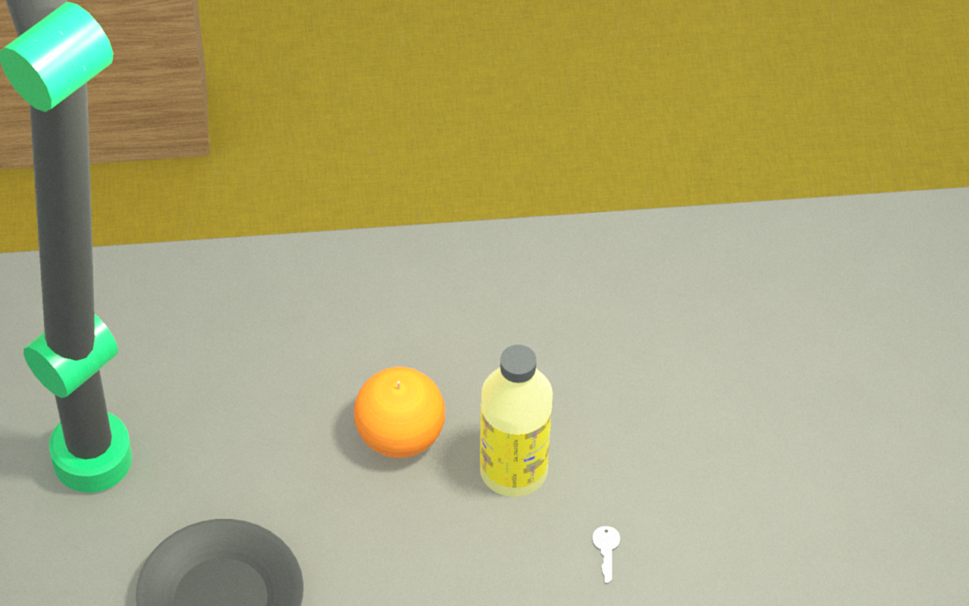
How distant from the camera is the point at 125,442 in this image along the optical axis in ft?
7.31

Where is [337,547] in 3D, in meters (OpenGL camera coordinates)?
(-0.127, -0.210, -2.208)

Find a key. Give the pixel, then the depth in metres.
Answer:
(606, 548), 2.207 metres

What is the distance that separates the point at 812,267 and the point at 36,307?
72.0 centimetres

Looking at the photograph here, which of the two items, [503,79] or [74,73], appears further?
[503,79]

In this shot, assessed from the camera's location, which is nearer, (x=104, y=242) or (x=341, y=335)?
(x=341, y=335)

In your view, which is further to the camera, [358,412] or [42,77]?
[358,412]

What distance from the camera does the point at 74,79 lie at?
5.766ft

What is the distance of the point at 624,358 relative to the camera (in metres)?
2.33

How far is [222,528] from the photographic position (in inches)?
86.63

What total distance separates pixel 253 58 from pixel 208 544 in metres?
1.63

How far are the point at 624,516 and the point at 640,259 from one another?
0.925ft

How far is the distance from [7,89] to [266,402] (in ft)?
4.27

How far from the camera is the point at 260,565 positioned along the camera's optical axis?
7.180 ft

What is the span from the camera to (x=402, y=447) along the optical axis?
2.22 m

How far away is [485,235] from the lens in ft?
7.91

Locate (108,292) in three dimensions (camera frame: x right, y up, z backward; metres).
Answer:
(-0.347, 0.009, -2.366)

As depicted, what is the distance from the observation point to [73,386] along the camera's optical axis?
210.3cm
